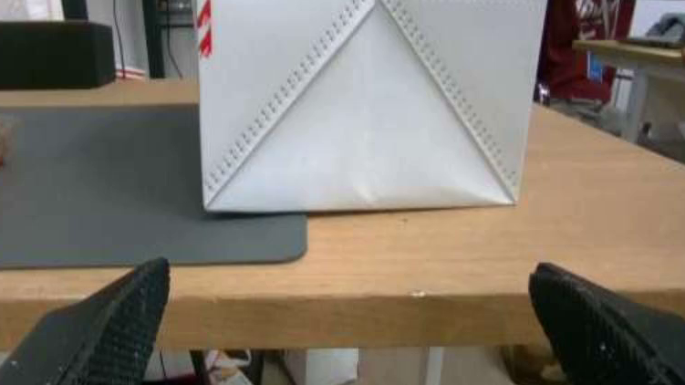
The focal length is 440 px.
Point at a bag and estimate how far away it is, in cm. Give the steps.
Position in the image: (368, 49)
Edge pixels: (200, 67), (535, 67)
Size in the image = 535 − 200 = 335 px
Actual size ≈ 19.4 cm
Depth = focal length × actual size ÷ size in the image = 440 × 19.4 ÷ 335 = 25.5 cm
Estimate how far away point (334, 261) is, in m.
0.211
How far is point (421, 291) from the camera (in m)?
0.178
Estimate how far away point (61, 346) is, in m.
0.084
